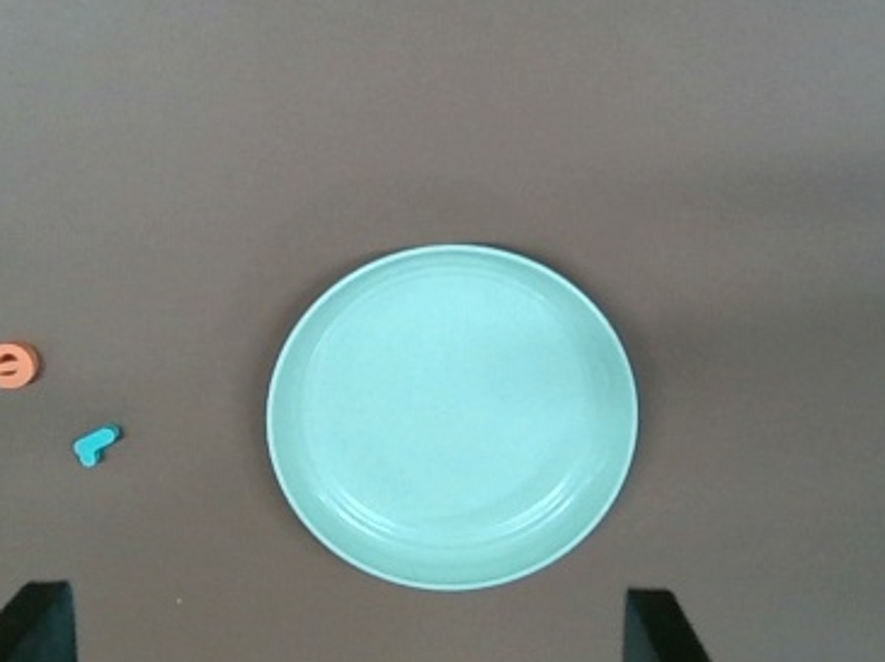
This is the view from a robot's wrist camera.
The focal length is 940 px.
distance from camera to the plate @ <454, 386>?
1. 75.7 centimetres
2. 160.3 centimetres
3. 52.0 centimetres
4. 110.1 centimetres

3. 52.0 centimetres

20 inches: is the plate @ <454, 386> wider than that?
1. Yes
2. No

2. No

